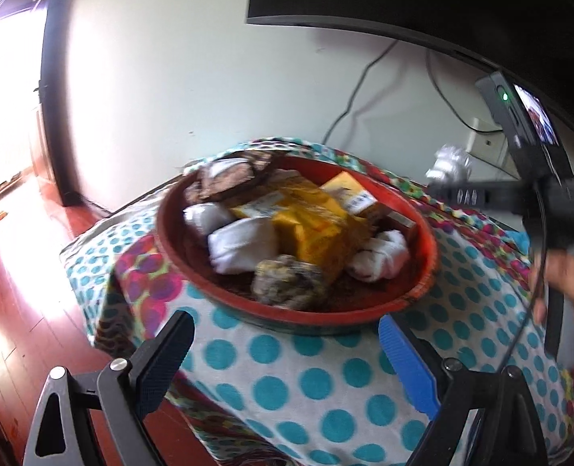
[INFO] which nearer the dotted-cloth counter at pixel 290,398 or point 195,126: the dotted-cloth counter at pixel 290,398
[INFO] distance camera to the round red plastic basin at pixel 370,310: 0.158 m
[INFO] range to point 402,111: 0.440 m
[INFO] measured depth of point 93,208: 1.298 m
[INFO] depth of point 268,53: 0.481 m
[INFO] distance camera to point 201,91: 0.598 m
